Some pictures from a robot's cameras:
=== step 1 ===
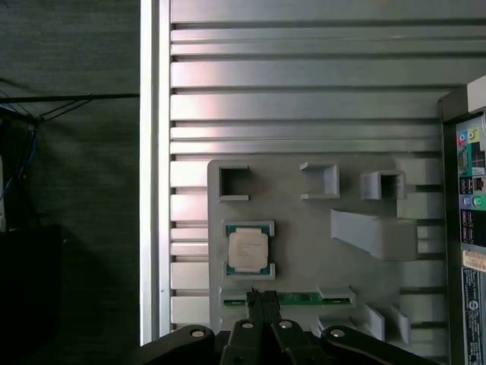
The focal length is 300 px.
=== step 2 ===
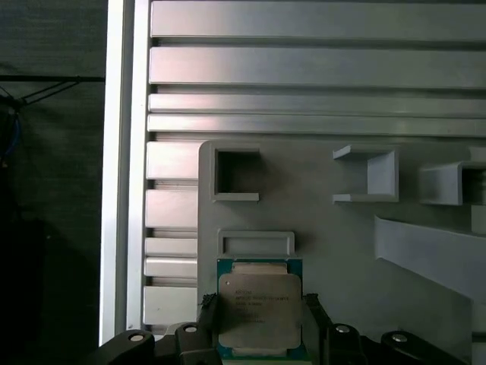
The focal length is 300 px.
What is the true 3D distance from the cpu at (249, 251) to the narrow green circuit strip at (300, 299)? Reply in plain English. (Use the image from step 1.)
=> The segment joining the cpu at (249, 251) and the narrow green circuit strip at (300, 299) has a length of 3.0 inches.
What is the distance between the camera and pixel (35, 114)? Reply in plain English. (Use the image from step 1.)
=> Pixel (35, 114) appears at a camera distance of 45.4 inches.
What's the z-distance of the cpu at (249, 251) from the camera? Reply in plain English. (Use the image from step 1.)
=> Along the camera's viewing axis, the cpu at (249, 251) is 13.1 inches out.
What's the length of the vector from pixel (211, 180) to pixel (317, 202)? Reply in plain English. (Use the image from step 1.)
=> Measured point to point, pixel (211, 180) and pixel (317, 202) are 4.9 inches apart.
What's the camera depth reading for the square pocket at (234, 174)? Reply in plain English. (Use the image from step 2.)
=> Along the camera's viewing axis, the square pocket at (234, 174) is 9.5 inches out.
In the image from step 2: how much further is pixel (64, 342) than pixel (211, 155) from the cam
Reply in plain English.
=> How much farther pixel (64, 342) is than pixel (211, 155) from the camera: 34.6 inches.
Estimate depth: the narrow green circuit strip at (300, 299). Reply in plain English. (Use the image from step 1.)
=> Seen from the camera, the narrow green circuit strip at (300, 299) lies at a depth of 13.0 inches.
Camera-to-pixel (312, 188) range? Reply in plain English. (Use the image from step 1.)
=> The range from the camera to pixel (312, 188) is 13.7 inches.
